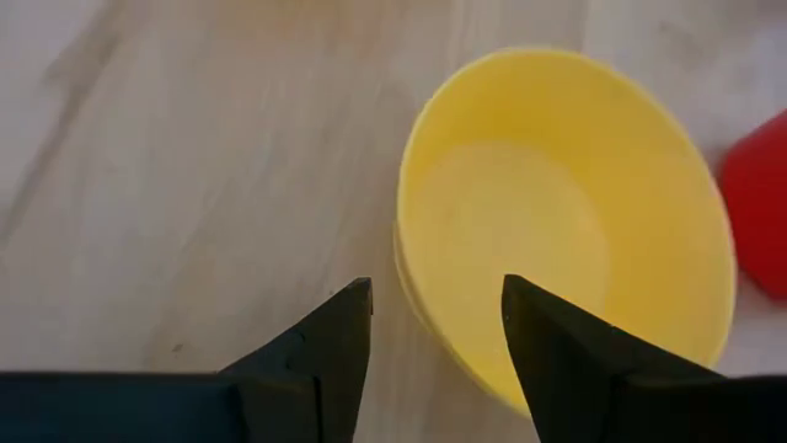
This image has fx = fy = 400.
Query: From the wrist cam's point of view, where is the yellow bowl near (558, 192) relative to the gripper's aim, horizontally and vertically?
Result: 2.3 in right, 0.3 in up.
